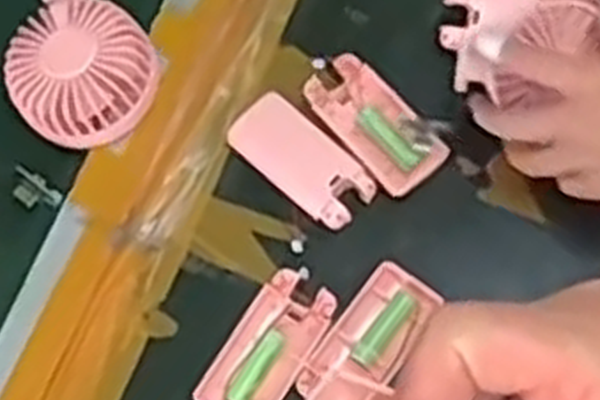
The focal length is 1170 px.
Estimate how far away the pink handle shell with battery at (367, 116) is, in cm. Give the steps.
Edge pixels: (329, 60), (433, 173)
Real size ≈ 9.4 cm
Size in pixels = √((433 − 329)² + (173 − 60)²) = 154 px
Distance from the camera = focal length × real size ÷ size in pixels = 1170 × 9.4 ÷ 154 = 71.4 cm
